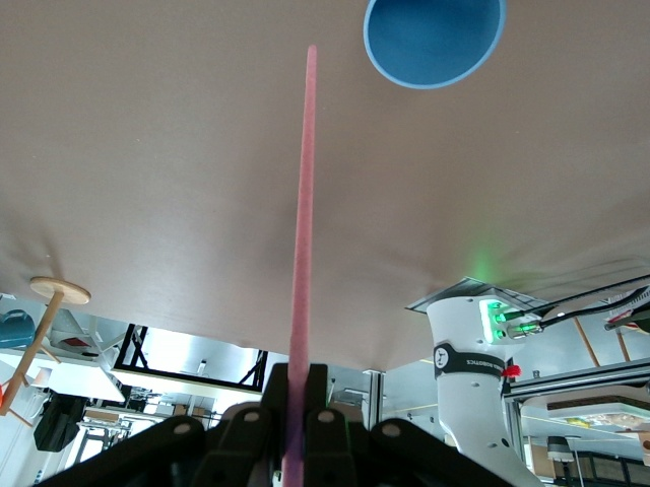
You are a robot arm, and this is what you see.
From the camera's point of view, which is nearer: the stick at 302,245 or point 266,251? The stick at 302,245
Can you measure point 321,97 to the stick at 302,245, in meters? 0.27 meters
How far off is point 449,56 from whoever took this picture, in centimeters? 26 centimeters
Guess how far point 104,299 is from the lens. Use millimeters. 1003 millimeters
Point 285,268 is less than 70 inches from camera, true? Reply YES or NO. YES
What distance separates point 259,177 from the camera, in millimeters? 513 millimeters
